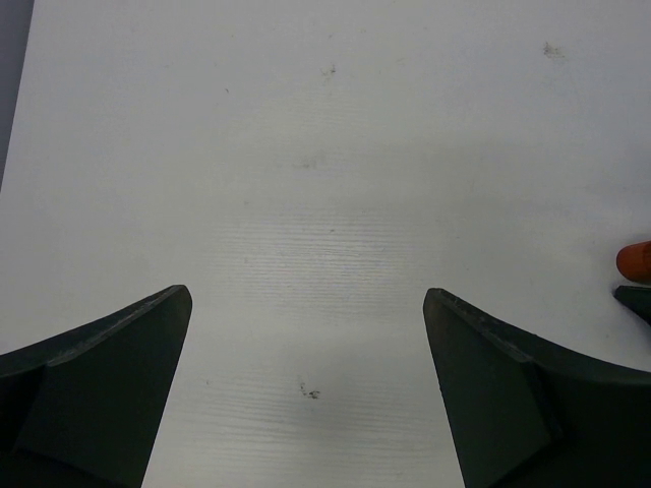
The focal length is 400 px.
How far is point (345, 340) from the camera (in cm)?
31.1
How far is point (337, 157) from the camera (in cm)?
33.4
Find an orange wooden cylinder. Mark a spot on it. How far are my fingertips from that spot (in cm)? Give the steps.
Where the fingertips would meet: at (306, 295), depth ≈ 14.9 cm
Orange wooden cylinder: at (634, 258), depth ≈ 29.6 cm
Forward = object depth − fingertip depth = 29.6 − 14.9 = 14.7 cm
Right of the fingertips ≈ 24.2 cm
Down from the fingertips ≈ -1.1 cm
Distance = √(forward² + right² + down²) = √(14.7² + 24.2² + (-1.1)²) = 28.3 cm
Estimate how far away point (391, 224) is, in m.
0.323
